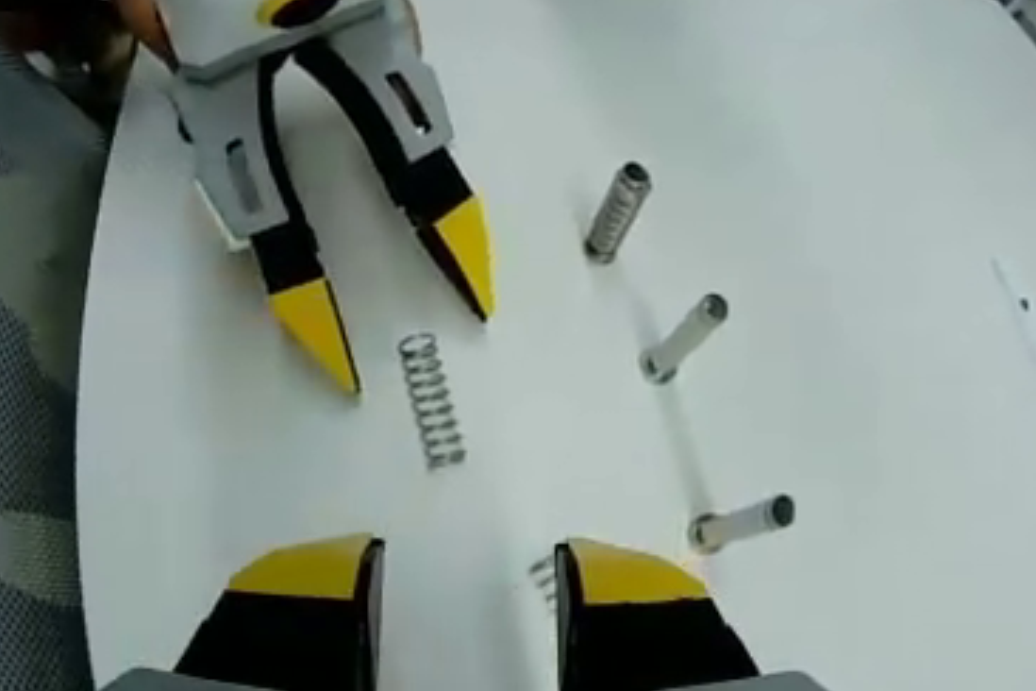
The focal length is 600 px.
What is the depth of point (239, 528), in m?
0.205
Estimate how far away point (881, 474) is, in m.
0.230
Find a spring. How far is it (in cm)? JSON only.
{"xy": [428, 397], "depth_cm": 23.7}
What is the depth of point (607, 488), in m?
0.224
